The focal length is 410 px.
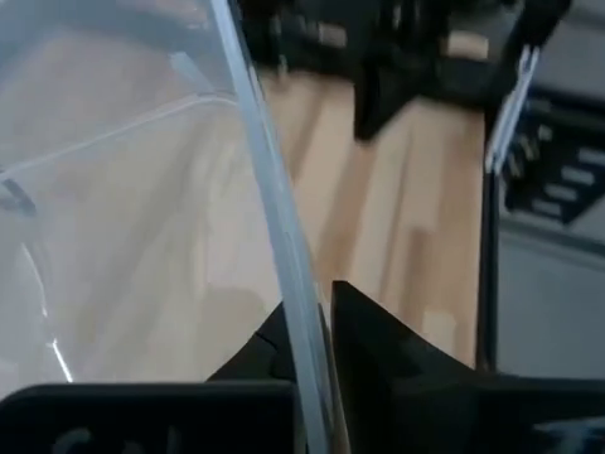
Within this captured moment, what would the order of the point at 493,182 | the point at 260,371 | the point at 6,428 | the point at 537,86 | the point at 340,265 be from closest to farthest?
the point at 6,428, the point at 260,371, the point at 340,265, the point at 493,182, the point at 537,86

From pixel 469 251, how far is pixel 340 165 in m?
0.190

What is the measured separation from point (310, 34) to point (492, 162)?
0.337 metres

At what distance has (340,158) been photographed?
0.550 m

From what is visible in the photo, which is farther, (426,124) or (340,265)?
(426,124)

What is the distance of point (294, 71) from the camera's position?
63.9 cm

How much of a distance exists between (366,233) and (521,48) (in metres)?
0.315

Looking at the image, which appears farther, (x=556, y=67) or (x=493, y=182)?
(x=556, y=67)

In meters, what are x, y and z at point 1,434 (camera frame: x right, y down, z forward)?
(-0.027, 0.019, 0.035)

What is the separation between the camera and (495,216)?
0.522 m

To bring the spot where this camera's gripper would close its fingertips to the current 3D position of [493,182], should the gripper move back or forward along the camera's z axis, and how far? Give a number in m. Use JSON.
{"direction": "forward", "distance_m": 0.444}

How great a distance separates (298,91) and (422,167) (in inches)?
8.50

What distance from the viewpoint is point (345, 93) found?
0.620 metres

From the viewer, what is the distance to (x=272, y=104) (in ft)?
1.948

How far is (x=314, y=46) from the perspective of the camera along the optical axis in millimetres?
642

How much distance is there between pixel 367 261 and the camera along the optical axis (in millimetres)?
469

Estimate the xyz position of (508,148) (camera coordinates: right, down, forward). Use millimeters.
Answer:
(275, -106, 562)

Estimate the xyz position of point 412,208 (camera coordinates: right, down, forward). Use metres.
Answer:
(0.136, -0.023, 0.516)

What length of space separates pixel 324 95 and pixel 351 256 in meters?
0.274

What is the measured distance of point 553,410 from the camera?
36 mm

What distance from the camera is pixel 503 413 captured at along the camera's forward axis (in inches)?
1.43

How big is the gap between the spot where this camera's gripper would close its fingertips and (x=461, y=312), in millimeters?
383

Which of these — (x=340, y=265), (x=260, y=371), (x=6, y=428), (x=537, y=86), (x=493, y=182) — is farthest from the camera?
(x=537, y=86)

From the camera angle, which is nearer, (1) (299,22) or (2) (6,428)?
(2) (6,428)

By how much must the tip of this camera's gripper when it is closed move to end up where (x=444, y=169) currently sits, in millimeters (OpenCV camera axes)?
(185, -97, 448)

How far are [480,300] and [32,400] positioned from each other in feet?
1.575

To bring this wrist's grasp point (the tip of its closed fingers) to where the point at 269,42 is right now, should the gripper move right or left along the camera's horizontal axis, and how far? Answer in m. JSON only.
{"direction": "left", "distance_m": 0.056}
